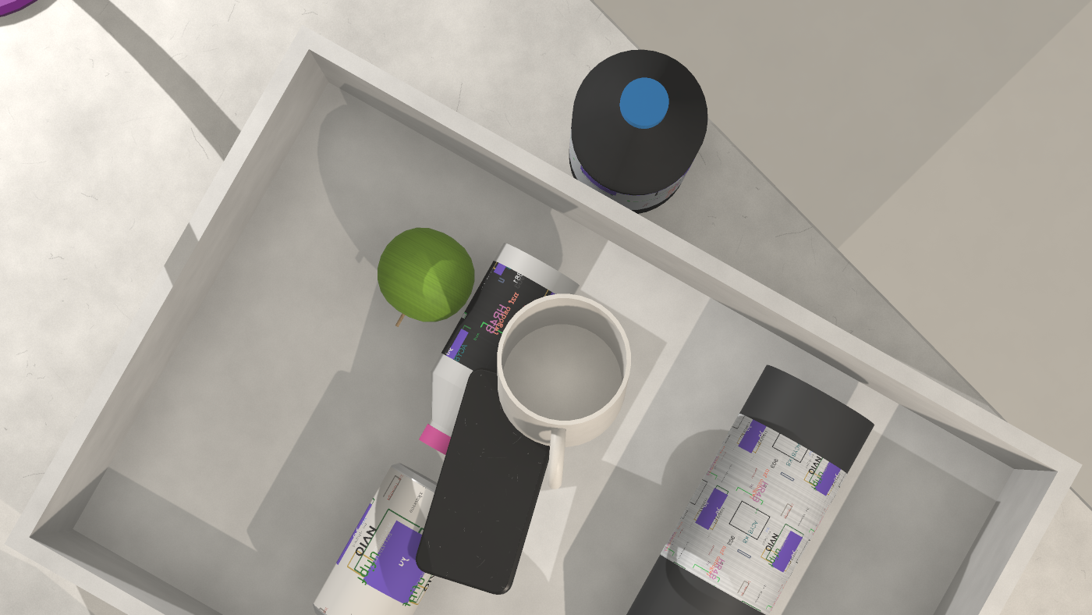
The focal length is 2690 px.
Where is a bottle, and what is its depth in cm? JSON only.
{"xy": [636, 128], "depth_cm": 168.5}
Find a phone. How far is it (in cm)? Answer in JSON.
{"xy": [483, 494], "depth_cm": 188.1}
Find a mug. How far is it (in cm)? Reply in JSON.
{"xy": [562, 373], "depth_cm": 187.5}
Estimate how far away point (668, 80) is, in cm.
171.2
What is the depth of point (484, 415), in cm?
188.8
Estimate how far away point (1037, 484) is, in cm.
184.3
